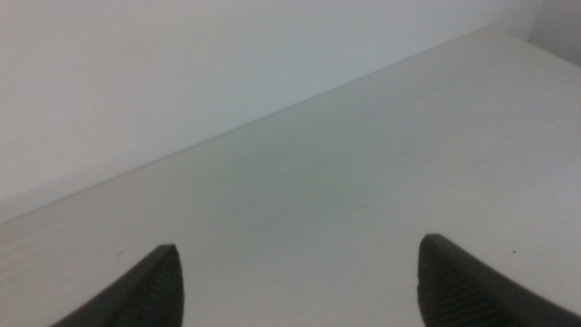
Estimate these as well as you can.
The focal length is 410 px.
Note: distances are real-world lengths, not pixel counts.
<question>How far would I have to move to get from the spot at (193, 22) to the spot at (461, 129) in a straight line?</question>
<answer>38.4cm</answer>
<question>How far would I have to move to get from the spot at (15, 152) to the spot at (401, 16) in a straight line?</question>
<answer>54.8cm</answer>
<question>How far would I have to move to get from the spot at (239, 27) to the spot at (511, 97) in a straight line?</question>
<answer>41.9cm</answer>
